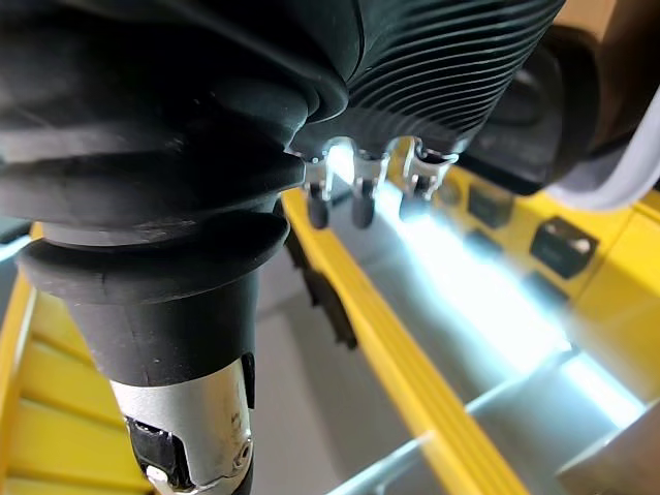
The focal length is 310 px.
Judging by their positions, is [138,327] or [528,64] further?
[528,64]

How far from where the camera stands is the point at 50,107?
0.128ft

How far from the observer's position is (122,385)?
2.61 inches

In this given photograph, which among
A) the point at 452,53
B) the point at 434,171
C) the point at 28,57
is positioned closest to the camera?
the point at 28,57

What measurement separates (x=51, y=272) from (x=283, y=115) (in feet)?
0.165

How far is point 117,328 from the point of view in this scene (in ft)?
0.192

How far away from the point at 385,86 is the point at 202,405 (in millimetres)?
99

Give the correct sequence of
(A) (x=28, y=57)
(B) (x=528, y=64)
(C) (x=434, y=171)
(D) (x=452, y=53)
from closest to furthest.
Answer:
(A) (x=28, y=57) → (D) (x=452, y=53) → (C) (x=434, y=171) → (B) (x=528, y=64)

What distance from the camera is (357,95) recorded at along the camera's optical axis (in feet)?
0.315

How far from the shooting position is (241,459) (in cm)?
8.6

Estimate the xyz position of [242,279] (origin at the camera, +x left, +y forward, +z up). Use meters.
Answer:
(0.019, 0.066, -0.007)

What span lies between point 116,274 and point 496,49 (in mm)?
103

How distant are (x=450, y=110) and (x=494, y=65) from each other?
0.055ft

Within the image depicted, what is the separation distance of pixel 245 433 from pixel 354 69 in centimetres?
10.1

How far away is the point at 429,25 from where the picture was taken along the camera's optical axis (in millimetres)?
77

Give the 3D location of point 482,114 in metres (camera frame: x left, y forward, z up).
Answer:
(-0.051, 0.108, 0.044)

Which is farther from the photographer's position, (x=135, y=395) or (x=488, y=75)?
(x=488, y=75)

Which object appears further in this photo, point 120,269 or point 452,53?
point 452,53

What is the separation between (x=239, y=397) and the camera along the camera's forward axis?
0.267ft

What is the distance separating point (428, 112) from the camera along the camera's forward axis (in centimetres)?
10.5

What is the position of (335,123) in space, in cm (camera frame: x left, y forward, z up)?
(-0.2, 11.2, 4.4)

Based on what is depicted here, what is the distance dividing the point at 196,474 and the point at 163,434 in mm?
15

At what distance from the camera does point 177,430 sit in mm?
73
